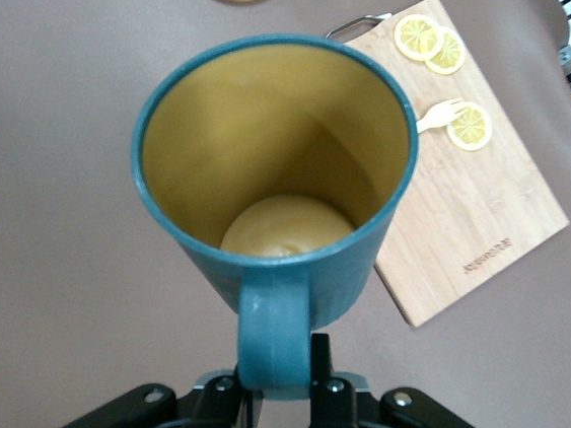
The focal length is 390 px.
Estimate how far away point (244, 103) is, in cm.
15.8
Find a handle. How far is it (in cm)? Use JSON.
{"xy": [275, 301], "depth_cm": 10.5}
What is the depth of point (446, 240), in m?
0.46
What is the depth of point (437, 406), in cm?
10.9
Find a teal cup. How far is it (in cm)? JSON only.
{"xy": [275, 146], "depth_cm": 18.3}
